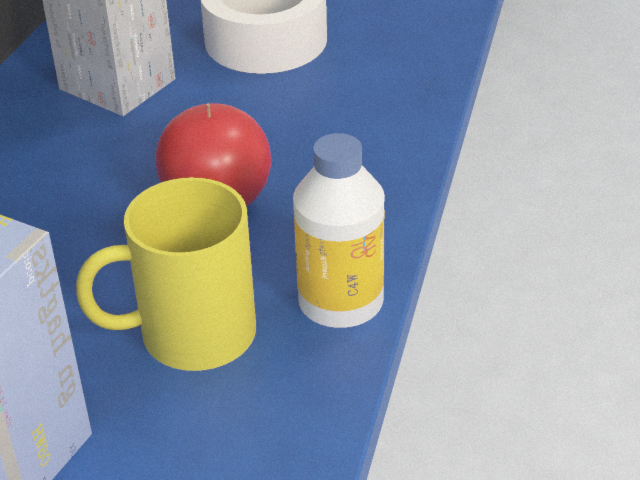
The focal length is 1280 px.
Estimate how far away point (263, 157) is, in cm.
91.5
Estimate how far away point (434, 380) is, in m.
1.953
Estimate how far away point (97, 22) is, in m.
0.997
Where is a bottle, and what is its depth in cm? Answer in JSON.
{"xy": [339, 236], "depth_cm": 80.1}
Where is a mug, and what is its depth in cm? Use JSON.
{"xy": [183, 288], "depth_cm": 78.0}
